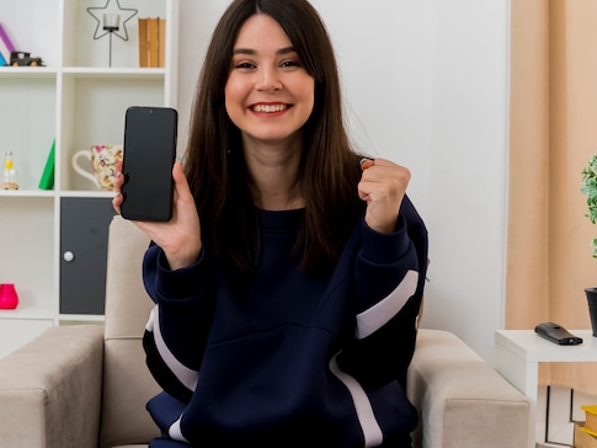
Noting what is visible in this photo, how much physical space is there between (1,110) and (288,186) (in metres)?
1.71

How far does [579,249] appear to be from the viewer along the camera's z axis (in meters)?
2.38

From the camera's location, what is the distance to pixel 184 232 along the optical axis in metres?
1.31

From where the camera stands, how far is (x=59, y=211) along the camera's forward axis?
2559 mm

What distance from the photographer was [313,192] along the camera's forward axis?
142cm

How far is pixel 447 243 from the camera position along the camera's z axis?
2610 millimetres

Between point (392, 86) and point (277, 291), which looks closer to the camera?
point (277, 291)

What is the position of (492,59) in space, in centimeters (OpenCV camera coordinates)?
(57, -49, 250)

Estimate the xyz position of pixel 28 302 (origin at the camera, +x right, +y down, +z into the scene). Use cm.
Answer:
(-91, 26, 288)

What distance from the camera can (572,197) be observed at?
7.84 feet

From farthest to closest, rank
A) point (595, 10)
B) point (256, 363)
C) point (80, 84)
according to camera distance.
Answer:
point (80, 84), point (595, 10), point (256, 363)

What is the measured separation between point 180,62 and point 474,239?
42.4 inches

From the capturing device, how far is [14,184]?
2702 mm

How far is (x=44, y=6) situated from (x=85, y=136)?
46 centimetres

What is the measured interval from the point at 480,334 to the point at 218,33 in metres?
1.49

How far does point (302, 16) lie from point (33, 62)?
1.56 metres

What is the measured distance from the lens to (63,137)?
8.53 feet

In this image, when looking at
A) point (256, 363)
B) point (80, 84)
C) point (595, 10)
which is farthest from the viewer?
point (80, 84)

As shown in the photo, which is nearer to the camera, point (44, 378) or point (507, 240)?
point (44, 378)

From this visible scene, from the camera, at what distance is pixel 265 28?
54.1 inches

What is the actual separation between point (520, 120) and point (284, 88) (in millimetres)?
1255

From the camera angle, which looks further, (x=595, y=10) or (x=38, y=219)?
(x=38, y=219)

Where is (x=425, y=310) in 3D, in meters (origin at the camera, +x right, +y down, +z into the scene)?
(0.39, 0.27, 2.63)
